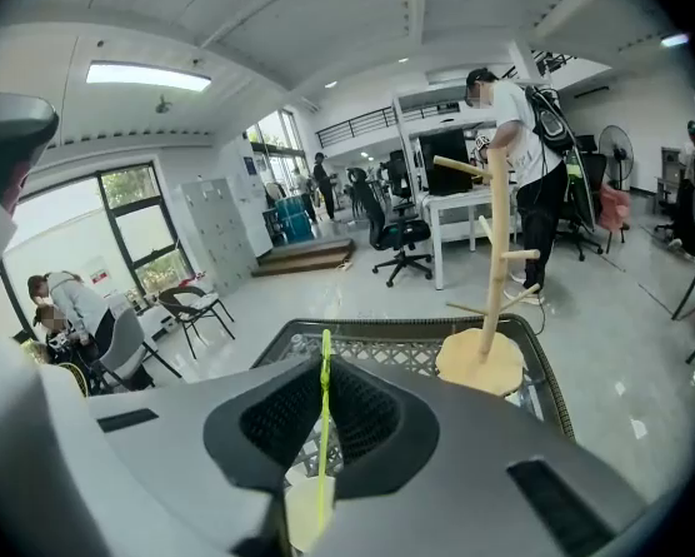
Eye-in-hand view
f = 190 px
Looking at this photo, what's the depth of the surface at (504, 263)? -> 19.4 centimetres.
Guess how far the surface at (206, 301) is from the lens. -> 146.8 centimetres.
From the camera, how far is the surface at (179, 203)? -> 193.3 centimetres.
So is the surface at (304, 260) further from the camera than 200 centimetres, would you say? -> Yes.
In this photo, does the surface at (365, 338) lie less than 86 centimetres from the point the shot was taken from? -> Yes.
